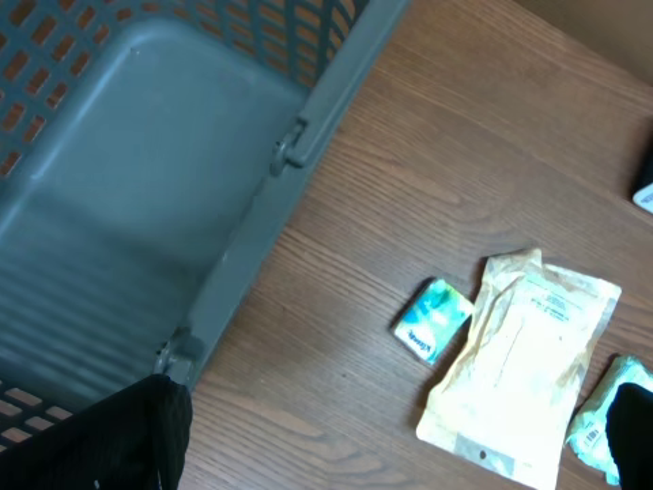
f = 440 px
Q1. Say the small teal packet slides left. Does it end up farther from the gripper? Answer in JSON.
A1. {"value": false}

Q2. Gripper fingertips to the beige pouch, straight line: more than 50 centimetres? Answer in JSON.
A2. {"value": false}

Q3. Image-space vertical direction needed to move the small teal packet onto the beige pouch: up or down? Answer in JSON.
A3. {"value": "down"}

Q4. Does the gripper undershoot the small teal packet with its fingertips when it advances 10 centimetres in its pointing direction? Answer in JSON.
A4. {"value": true}

